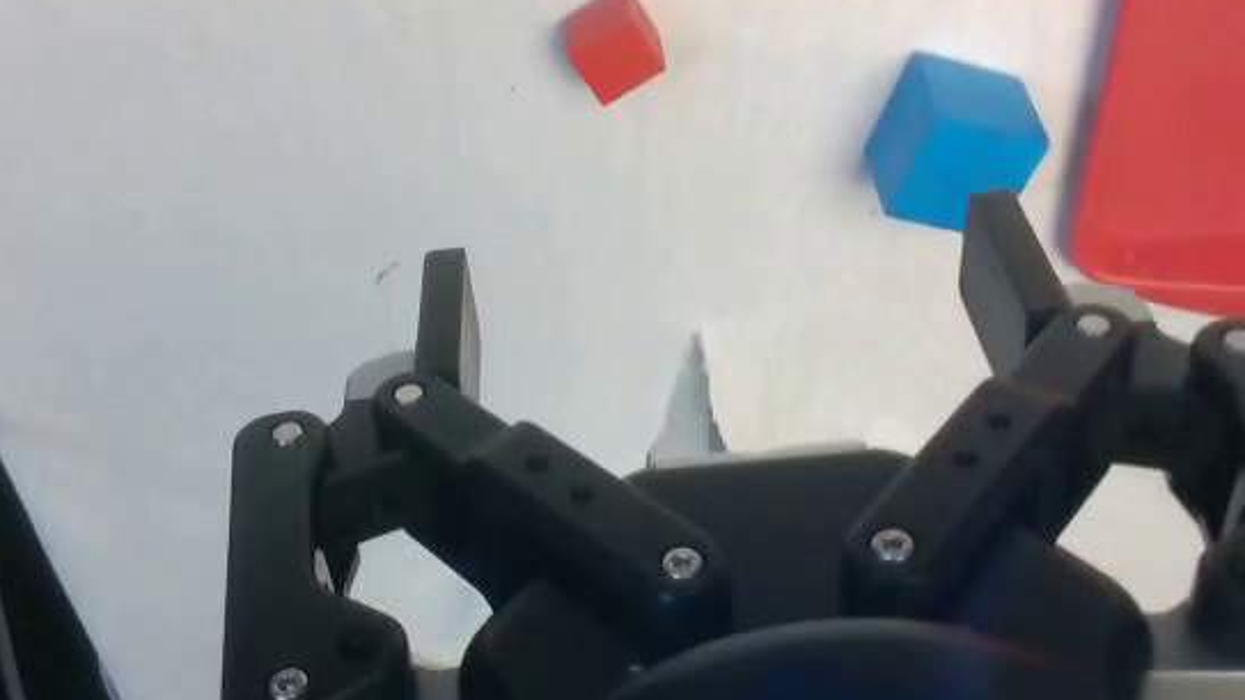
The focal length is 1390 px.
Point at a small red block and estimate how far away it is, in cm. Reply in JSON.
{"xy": [613, 37], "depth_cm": 54.1}
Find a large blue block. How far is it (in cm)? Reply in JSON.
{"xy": [954, 138], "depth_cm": 54.5}
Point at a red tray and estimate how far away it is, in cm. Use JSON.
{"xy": [1172, 90], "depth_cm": 58.5}
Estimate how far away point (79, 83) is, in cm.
59.3
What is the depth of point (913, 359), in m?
0.69
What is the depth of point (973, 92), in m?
0.56
